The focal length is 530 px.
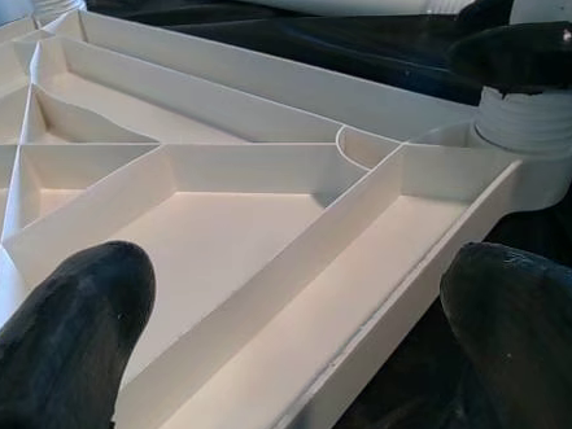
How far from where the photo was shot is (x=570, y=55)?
0.208m

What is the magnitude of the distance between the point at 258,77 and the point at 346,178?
0.124 m

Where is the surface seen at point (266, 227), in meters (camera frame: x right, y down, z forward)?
(-0.009, 0.006, 0.234)

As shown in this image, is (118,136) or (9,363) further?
(118,136)

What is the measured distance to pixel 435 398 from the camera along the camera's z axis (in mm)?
169

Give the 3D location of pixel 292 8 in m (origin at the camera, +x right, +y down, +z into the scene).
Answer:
(0.006, -0.183, 0.465)

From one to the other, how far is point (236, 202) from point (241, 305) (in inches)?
3.22

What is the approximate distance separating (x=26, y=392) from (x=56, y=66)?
42.7cm

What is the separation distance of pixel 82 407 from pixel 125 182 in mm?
187

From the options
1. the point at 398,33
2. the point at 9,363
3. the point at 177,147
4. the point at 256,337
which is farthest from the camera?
the point at 398,33

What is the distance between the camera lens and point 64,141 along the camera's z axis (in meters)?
0.336

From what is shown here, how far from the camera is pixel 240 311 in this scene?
0.582 ft

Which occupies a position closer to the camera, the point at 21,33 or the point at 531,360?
the point at 531,360

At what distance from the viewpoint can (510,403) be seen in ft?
0.276

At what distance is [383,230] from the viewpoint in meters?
0.219

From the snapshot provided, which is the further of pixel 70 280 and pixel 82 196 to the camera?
pixel 82 196

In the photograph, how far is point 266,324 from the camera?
0.188 m

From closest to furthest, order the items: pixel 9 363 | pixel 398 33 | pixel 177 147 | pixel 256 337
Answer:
pixel 9 363, pixel 256 337, pixel 177 147, pixel 398 33

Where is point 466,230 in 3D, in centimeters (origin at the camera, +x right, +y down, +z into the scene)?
(6.7, 0.6, 20.1)

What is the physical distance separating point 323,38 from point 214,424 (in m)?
0.319

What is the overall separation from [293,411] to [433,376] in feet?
0.178

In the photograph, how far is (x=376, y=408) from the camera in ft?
0.556

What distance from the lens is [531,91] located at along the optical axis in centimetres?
21.7
